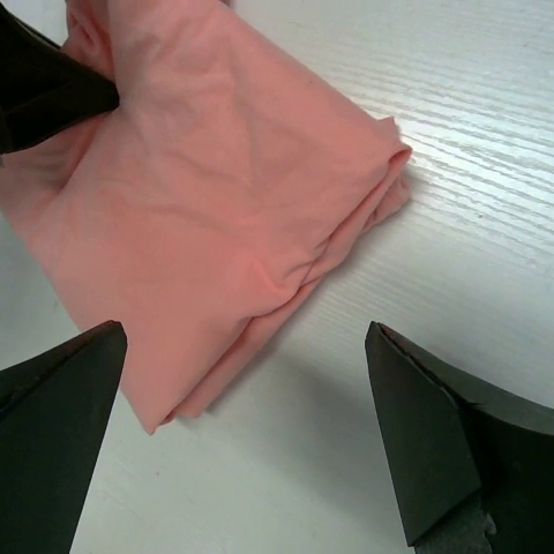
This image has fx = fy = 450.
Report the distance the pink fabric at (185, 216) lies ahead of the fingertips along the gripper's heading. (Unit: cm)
11.4 cm
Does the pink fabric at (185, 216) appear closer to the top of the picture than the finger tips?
yes
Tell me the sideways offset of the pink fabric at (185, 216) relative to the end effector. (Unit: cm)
left by 4.0 cm
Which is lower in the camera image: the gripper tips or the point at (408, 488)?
the point at (408, 488)
